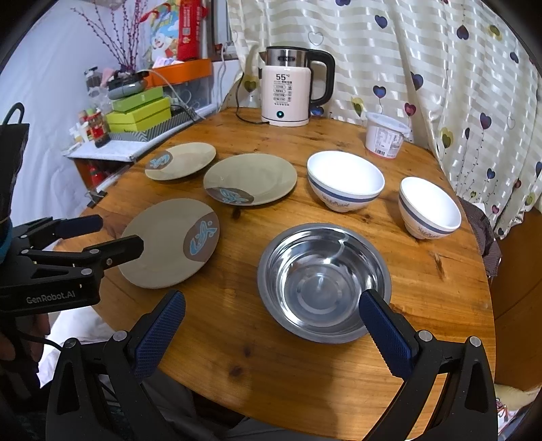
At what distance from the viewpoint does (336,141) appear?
18.73 inches

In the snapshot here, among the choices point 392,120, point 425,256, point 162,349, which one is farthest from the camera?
point 392,120

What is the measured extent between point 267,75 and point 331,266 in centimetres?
50.9

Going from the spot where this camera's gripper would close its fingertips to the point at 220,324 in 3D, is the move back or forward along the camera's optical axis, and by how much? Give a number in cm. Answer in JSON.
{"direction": "forward", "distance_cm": 5.9}

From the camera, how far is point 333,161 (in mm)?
299

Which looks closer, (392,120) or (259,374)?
(259,374)

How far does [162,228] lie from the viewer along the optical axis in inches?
10.53

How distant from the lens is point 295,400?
137mm

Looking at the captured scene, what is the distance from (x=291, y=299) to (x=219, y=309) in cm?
7.4

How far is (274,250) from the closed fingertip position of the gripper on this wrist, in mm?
77

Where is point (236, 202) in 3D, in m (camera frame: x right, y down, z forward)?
(-0.046, -0.037, 0.276)

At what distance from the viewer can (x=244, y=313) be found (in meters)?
0.20

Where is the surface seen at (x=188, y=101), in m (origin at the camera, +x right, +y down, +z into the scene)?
(-0.317, -0.499, 0.649)

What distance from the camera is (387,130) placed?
0.38 metres

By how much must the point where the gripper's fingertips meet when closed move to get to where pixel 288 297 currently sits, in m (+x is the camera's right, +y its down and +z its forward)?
(0.017, 0.032, 0.074)

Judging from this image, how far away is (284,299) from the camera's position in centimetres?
20.0

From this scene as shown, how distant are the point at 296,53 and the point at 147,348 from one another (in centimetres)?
62.1

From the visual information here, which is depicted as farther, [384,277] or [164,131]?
[164,131]

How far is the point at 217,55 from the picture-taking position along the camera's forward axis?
0.61m

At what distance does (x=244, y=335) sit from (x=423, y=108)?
726mm

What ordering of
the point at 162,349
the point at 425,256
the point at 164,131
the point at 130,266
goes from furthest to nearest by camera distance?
the point at 164,131 → the point at 425,256 → the point at 130,266 → the point at 162,349

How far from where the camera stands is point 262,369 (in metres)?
0.16

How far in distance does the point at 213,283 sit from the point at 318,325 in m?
0.12

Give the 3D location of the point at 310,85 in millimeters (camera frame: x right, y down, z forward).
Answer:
(110, -402, 471)

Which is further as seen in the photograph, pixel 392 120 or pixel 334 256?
pixel 392 120

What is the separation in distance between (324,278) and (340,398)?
130 mm

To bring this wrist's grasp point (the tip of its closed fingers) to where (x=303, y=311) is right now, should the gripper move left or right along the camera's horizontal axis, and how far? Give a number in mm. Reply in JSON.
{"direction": "right", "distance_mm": 32}
